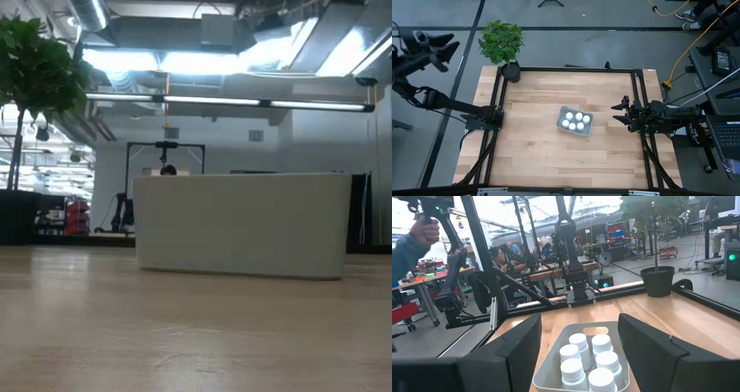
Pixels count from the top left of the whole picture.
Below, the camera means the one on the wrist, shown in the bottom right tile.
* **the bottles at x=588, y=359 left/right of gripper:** right
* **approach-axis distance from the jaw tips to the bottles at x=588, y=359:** 0.203 m
